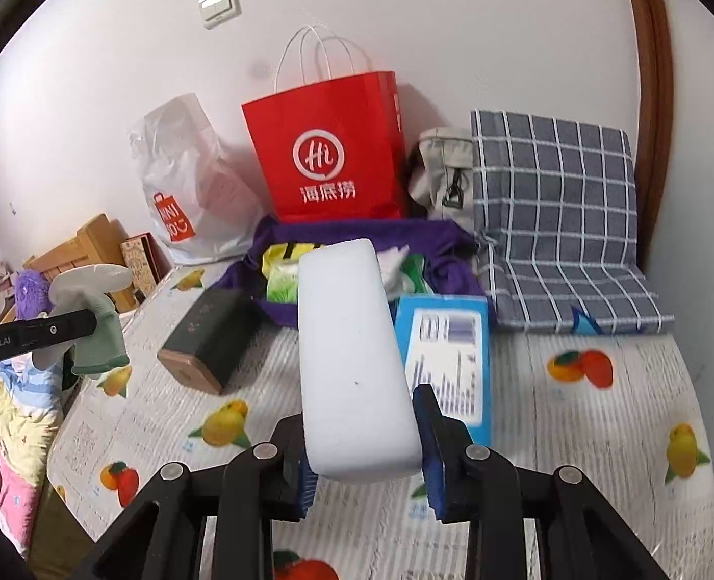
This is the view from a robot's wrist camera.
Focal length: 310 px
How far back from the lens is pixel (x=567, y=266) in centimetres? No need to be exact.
38 cm.
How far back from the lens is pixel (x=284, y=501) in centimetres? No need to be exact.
6 cm.
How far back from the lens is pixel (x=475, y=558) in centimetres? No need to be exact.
4 cm.
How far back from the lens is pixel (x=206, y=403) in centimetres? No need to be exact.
32 cm.
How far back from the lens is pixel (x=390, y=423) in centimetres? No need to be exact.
8 cm.
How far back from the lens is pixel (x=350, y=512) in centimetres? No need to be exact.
21 cm.
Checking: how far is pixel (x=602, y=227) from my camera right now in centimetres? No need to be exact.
35 cm.
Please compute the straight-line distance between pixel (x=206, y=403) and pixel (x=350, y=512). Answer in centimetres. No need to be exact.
21 cm.
